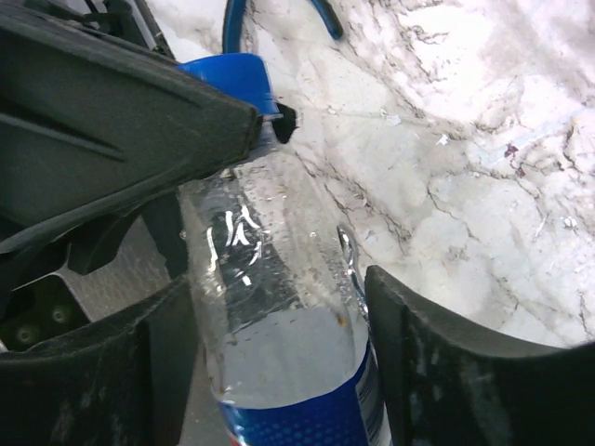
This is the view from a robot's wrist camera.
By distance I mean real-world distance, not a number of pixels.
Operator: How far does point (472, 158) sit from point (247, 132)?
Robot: 0.228 m
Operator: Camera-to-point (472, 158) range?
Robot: 0.266 m
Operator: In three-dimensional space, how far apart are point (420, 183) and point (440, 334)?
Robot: 0.225 m
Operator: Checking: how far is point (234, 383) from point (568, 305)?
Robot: 0.250 m
